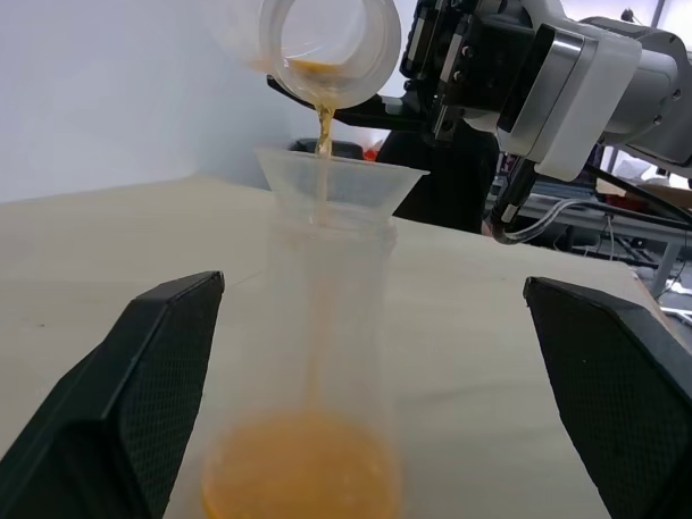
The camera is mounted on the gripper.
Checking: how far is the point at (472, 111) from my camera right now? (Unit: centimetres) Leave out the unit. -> 17.4
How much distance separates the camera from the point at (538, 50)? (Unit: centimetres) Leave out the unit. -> 15.5
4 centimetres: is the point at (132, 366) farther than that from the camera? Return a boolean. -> true
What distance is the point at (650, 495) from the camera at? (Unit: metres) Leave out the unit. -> 0.062
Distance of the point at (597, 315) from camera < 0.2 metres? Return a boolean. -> true
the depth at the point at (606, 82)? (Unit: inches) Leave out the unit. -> 5.9
